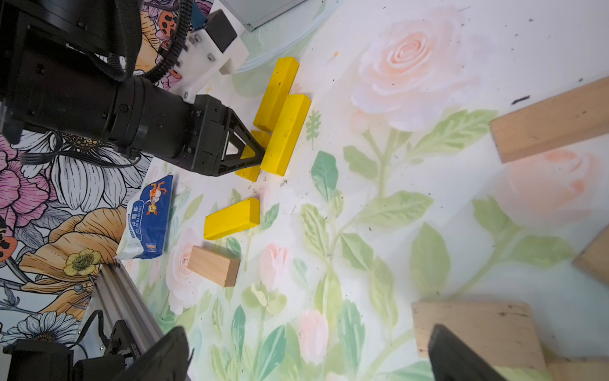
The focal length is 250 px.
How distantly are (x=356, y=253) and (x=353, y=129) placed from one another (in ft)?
0.37

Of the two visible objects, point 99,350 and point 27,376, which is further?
point 99,350

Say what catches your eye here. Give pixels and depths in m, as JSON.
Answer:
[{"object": "wood bar", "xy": [580, 110], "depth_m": 0.138}]

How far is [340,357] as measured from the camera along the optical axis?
0.20 meters

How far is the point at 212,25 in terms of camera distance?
25.0 centimetres

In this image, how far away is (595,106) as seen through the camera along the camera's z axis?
13.4 cm

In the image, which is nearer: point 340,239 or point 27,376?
point 340,239

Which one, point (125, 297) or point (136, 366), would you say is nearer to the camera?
point (136, 366)

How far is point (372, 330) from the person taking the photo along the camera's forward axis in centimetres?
18.6

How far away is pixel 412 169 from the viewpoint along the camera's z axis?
0.20 metres

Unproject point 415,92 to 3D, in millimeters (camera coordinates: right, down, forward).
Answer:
(97, -79, 216)

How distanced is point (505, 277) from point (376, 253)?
0.08m

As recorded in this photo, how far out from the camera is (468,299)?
6.10 inches

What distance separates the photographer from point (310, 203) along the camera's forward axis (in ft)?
0.83

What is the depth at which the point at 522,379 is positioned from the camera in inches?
5.14

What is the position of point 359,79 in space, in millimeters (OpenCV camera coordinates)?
(57, -107, 257)

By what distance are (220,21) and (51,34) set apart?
0.456ft

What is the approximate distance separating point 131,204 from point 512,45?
1.800ft
